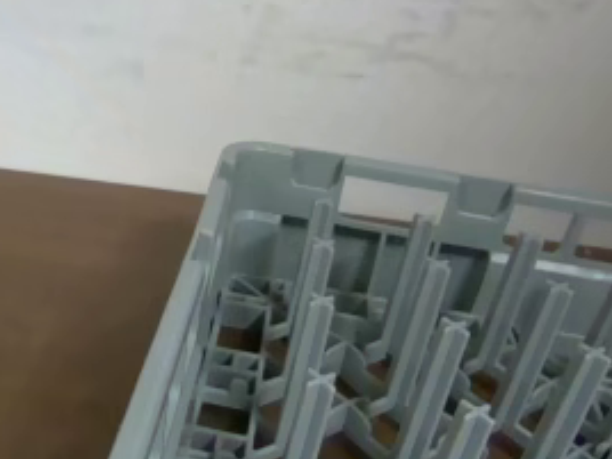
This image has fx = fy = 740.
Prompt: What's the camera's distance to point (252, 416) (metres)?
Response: 0.35 m.

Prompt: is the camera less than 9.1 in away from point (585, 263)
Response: No.

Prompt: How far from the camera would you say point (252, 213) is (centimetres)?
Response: 46 cm.

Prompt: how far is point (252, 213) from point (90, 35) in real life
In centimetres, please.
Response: 22 cm.

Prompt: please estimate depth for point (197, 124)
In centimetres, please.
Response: 60 cm.

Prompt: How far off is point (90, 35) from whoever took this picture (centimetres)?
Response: 56 cm.

